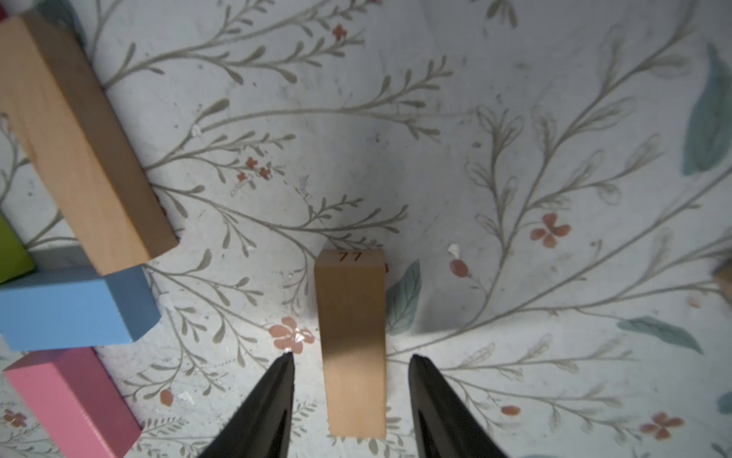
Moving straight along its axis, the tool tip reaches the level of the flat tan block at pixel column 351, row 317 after 6 mm.
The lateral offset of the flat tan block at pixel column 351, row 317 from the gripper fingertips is 2 mm to the left.
